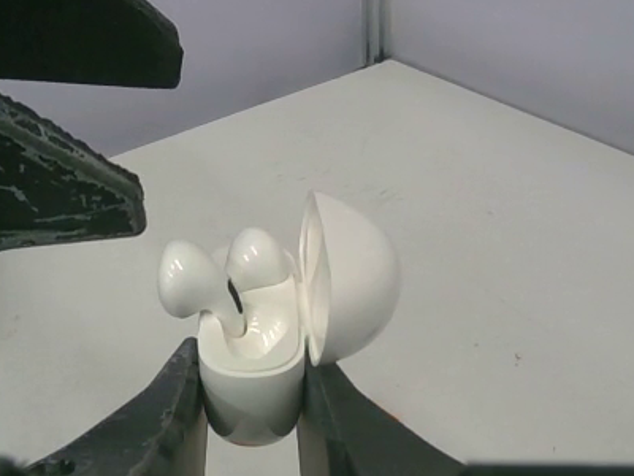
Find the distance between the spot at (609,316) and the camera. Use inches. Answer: 18.0 inches
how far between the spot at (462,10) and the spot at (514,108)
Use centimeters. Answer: 15.1 centimeters
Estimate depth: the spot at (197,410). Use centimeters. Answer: 10.9 centimeters
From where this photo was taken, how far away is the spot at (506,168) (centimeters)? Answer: 63.0 centimeters
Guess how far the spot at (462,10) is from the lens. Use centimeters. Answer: 79.2 centimeters
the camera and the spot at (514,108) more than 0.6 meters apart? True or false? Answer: True
